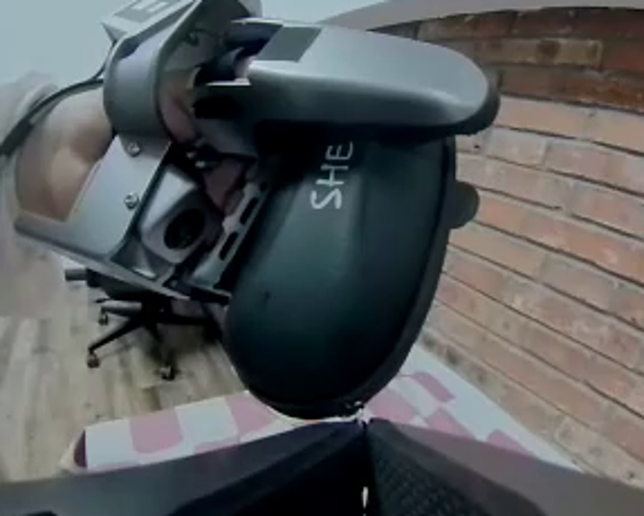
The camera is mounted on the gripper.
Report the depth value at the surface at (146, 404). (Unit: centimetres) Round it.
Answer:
Relative to the camera, the surface at (146, 404) sits at a depth of 152cm.
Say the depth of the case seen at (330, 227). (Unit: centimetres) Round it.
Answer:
The distance from the camera to the case seen at (330, 227) is 12cm.
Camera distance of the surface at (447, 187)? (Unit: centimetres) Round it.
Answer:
The surface at (447, 187) appears at a camera distance of 13cm.
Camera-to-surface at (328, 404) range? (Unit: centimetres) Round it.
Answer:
The z-distance from the camera to the surface at (328, 404) is 12cm.
